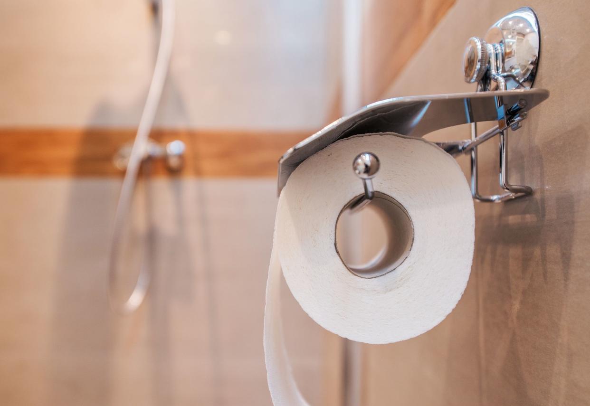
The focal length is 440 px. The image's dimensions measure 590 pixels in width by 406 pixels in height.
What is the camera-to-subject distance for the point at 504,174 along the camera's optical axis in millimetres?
311

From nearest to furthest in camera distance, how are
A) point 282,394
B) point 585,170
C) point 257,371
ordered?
point 585,170 < point 282,394 < point 257,371

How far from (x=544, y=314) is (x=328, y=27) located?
3.18 ft

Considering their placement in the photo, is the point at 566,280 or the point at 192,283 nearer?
the point at 566,280

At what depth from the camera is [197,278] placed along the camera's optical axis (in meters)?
1.08

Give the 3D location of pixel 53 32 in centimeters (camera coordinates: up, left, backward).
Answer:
(42, 60, -110)

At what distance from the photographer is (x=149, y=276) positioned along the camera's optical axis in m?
1.07

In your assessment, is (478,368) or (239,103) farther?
(239,103)

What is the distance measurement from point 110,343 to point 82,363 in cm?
8

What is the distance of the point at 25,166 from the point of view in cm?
109

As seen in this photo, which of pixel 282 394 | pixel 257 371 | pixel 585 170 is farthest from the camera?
pixel 257 371

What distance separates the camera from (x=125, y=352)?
3.47 ft

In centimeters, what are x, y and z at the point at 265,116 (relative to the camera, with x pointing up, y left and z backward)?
(21, 7, -110)

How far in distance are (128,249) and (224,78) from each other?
18.8 inches

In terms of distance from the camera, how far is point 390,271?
320 millimetres

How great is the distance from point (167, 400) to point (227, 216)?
457 mm

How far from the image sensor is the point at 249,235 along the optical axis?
3.57 ft

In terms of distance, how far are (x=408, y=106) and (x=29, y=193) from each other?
1.08m

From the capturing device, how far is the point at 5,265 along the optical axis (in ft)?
3.53

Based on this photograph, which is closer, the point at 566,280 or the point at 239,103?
the point at 566,280

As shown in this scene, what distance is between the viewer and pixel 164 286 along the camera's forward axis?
3.51 feet

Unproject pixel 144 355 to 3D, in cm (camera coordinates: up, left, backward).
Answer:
(-36, 36, -106)

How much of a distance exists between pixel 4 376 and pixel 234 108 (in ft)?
2.77
